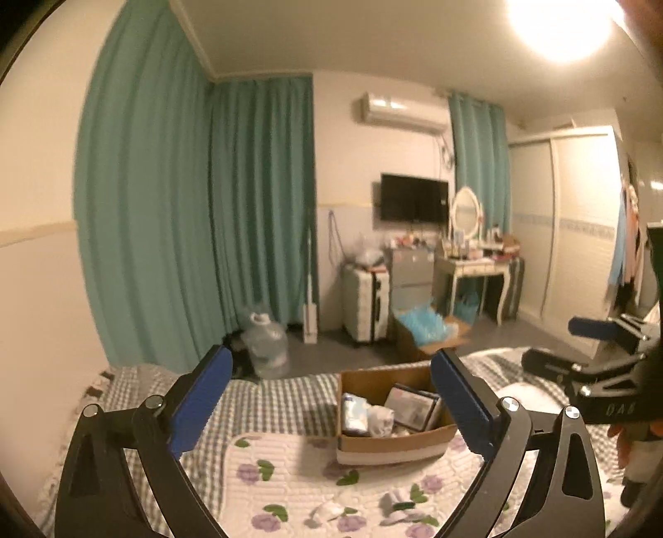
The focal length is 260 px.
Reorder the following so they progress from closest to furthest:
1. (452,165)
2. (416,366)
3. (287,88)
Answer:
1. (416,366)
2. (287,88)
3. (452,165)

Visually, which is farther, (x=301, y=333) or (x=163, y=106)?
(x=301, y=333)

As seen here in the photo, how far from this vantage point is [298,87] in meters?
1.839

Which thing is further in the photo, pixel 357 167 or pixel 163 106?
pixel 357 167

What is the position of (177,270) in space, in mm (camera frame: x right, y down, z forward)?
(-910, -41, 1353)

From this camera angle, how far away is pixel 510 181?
7.259ft

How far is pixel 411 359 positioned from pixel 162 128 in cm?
216.2

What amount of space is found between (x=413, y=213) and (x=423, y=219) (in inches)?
4.66

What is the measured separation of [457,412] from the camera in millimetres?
79

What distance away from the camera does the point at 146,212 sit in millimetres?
940

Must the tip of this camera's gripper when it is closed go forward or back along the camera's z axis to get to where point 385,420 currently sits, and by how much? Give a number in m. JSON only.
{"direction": "forward", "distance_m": 0.281}

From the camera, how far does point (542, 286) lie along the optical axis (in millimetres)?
1924

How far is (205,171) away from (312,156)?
0.906m

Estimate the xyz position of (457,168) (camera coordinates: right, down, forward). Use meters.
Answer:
(1.270, -1.073, 2.139)

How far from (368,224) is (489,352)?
1639 mm

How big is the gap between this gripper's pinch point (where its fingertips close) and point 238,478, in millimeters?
411

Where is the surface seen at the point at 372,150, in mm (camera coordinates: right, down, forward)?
(384, -1116, 2038)

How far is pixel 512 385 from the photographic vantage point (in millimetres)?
500

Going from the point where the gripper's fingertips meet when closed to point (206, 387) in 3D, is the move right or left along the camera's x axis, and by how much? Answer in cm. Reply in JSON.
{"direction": "left", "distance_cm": 4.7}

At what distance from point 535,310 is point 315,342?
2277 mm

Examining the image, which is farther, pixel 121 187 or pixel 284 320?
pixel 284 320

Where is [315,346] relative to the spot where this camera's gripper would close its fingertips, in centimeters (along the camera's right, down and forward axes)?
(-10.8, 54.2, 193.3)

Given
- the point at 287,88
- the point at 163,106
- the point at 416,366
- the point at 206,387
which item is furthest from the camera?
the point at 287,88

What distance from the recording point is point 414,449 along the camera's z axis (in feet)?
1.135

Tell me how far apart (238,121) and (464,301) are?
2619mm

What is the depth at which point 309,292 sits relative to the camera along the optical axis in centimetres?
219.2

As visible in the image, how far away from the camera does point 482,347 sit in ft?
5.904
